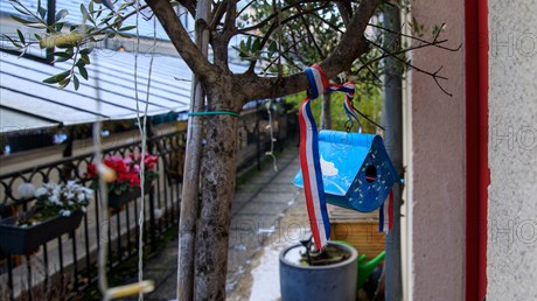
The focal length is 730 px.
Camera distance of the blue decorated container, in m? A rough figure will do.
Answer: 1.5
Before I pick it up, is the blue decorated container wider than 0.09 meters?
Answer: yep
How far does the wooden crate lie from the point of view of this shot, in m? A rough figure will do.
Answer: 3.1
